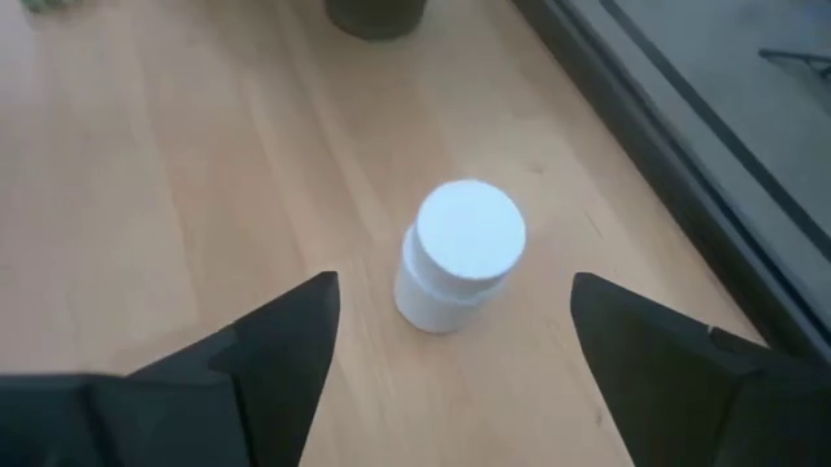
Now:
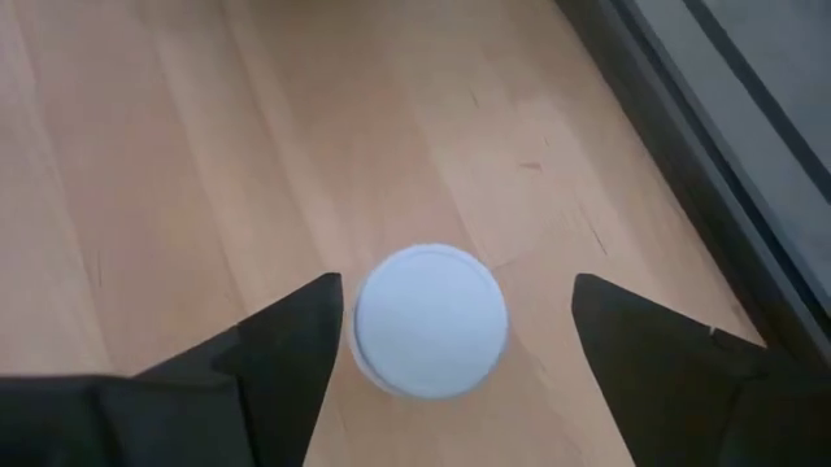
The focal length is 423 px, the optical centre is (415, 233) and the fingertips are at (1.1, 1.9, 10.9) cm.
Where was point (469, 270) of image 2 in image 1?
[496, 200]
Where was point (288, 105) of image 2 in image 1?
[341, 121]
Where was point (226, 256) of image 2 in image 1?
[295, 232]
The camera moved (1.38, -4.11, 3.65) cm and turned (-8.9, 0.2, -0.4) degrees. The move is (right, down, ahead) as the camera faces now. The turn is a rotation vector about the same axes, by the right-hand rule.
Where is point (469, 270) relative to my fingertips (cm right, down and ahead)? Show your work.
Same point in image 1: (496, 200)
Lens distortion: small
Corrected for the turn = (496, 200) rotated by (8.9, -0.2, 0.4) degrees = (497, 133)
Shift in y = 133 - 270 = -137 px
Pixels from centre = 133 - 233 = -100 px
Depth = (focal length * move down - pixels from centre * move ahead) / shift = (423 * (-4.11) - (-100) * 3.65) / (-137) = (-1738.53 - (-365)) / (-137) = -1373.53 / (-137) = 10.0 cm
Right of the camera = (x - centre x) * depth / focal length = (469 - 415) * 10.0 / 423 = 1.3 cm
Down from the camera = (y - centre y) * depth / focal length = (270 - 233) * 10.0 / 423 = 0.9 cm
From the fingertips = (right, down, depth) - fingertips = (1.3, 0.9, 10.0) - (1.1, 1.9, 10.9) = (0.2, -1.0, -0.9) cm
Between the fingers? maybe
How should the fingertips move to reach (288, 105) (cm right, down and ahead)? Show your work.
Same point in image 1: (341, 121)
Lens distortion: small
Corrected for the turn = (341, 121) rotated by (8.9, -0.2, 0.4) degrees = (336, 46)
Shift in y = 46 - 105 = -59 px
Pixels from centre = 46 - 233 = -187 px
Depth = (focal length * move down - pixels from centre * move ahead) / shift = (423 * (-4.11) - (-187) * 3.65) / (-59) = (-1738.53 - (-682.55)) / (-59) = -1055.98 / (-59) = 17.9 cm
Right of the camera = (x - centre x) * depth / focal length = (288 - 415) * 17.9 / 423 = -5.4 cm
Down from the camera = (y - centre y) * depth / focal length = (105 - 233) * 17.9 / 423 = -5.4 cm
From the fingertips = (right, down, depth) - fingertips = (-5.4, -5.4, 17.9) - (1.1, 1.9, 10.9) = (-6.5, -7.3, 7.0) cm
Between the fingers? no
